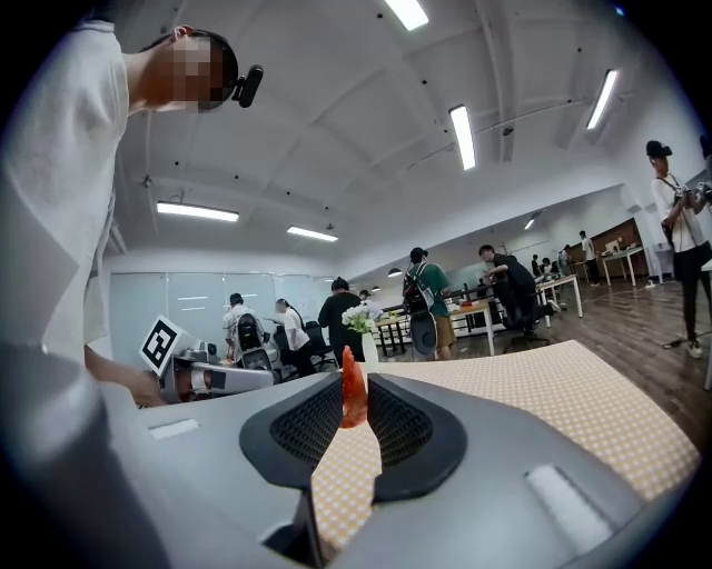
Q: Which one's further back, pixel (255, 227) or pixel (464, 227)? Answer in JSON.
A: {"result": "pixel (255, 227)"}
Q: Order pixel (200, 322) and pixel (414, 180) by distance to the camera: which is closest? Answer in JSON.
A: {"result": "pixel (200, 322)"}
Q: So how far is pixel (255, 227) from pixel (200, 322), in meters? No need to be exact. Answer in JSON.
A: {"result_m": 2.4}
Q: Which is nearer to us in this shot, pixel (231, 239) or pixel (316, 290)? Answer in JSON.
A: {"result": "pixel (231, 239)"}
